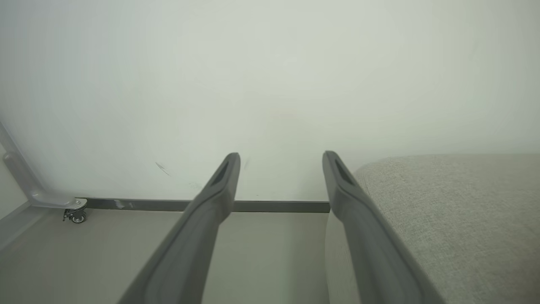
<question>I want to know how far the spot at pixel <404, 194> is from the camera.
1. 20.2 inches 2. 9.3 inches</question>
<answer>2</answer>
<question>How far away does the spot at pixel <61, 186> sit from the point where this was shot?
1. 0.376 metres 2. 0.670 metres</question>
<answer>2</answer>
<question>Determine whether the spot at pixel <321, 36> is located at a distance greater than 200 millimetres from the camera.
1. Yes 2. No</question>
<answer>1</answer>
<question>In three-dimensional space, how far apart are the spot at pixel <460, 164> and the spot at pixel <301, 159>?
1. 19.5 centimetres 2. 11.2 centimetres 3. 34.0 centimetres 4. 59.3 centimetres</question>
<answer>3</answer>
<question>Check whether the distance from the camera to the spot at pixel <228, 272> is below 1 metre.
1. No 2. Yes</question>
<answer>2</answer>
